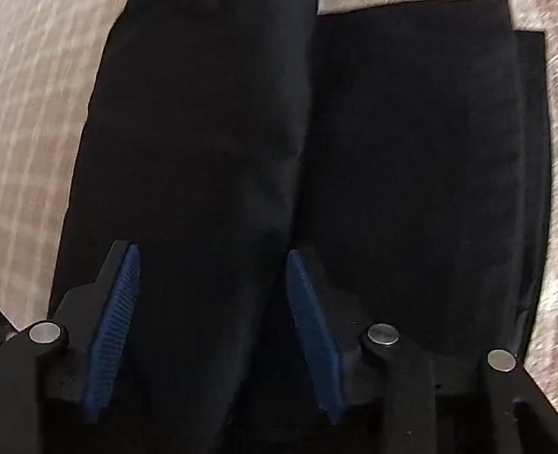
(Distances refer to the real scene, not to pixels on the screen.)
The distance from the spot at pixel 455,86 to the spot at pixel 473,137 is 2.0 cm.
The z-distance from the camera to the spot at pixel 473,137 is 12.9 cm.
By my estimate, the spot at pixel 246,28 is 15.0 cm from the camera.
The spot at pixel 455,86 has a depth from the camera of 13.3 cm.
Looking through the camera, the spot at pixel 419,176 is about 13.7 cm away.
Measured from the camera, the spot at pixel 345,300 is 9.6 cm away.
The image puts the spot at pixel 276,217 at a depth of 14.4 cm.
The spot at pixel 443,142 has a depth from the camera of 13.4 cm.
